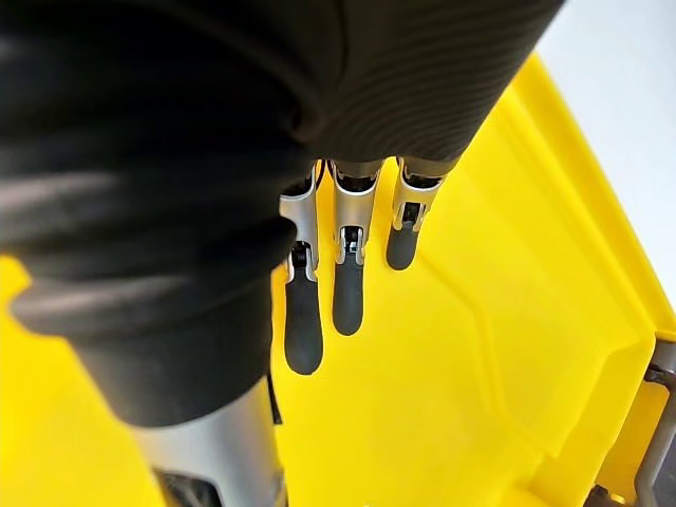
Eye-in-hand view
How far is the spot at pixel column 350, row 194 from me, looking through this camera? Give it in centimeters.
12.9 cm
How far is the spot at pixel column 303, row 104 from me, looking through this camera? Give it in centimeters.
6.1 cm
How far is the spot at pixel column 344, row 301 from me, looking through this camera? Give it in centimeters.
15.5 cm
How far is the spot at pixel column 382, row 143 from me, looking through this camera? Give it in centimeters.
8.2 cm
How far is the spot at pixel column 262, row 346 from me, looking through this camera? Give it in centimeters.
7.1 cm
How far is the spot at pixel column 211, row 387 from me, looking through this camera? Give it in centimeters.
6.4 cm
